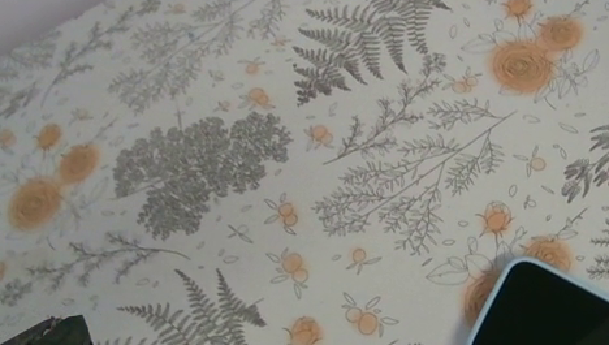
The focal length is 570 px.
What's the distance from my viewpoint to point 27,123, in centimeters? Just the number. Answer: 45.3
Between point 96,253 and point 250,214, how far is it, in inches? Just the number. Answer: 4.2
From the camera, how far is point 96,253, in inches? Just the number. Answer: 15.5
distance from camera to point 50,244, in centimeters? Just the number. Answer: 40.4
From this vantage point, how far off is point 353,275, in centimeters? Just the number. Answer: 35.4
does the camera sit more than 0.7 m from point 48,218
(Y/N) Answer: N
